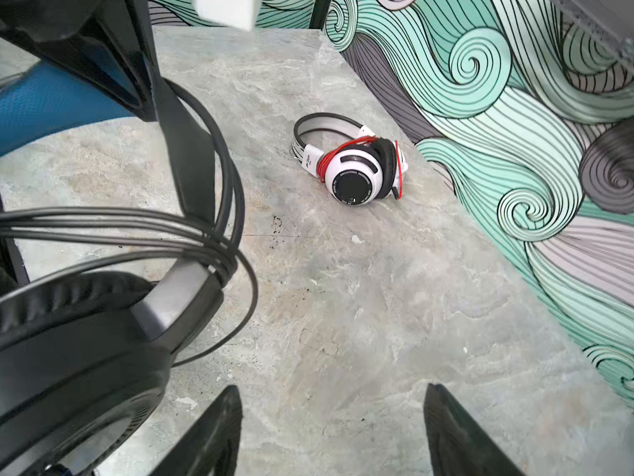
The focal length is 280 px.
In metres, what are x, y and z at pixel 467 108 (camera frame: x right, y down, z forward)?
(0.324, -0.259, 0.586)

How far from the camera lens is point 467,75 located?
56.7cm

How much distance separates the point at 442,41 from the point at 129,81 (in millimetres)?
632

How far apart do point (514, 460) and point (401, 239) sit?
0.351 metres

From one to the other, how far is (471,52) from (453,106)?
0.317ft

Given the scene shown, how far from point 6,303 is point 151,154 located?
0.403 metres

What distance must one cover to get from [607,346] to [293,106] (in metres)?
0.771

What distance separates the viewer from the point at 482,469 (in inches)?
2.50

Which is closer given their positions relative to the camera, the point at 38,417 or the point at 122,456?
the point at 38,417

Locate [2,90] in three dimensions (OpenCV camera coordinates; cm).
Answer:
(-17.5, -7.7, 16.9)

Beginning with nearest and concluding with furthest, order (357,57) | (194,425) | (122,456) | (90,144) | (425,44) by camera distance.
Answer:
(194,425) → (122,456) → (90,144) → (425,44) → (357,57)

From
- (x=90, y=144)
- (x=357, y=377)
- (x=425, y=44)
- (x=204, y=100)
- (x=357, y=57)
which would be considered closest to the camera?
(x=357, y=377)

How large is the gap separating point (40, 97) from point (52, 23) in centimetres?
7.9

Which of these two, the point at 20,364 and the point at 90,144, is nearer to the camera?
the point at 20,364

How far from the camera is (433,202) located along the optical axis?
1.982ft

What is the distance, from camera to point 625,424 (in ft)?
1.583

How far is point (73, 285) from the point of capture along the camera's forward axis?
10.9cm

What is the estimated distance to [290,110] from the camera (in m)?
0.597

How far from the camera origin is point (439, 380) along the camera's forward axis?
16.28 inches

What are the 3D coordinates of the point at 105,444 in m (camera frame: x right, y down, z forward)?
(-0.092, 0.084, 0.128)

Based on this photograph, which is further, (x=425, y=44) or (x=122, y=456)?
(x=425, y=44)

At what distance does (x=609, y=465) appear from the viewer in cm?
43.3

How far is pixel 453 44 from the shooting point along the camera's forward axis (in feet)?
1.871
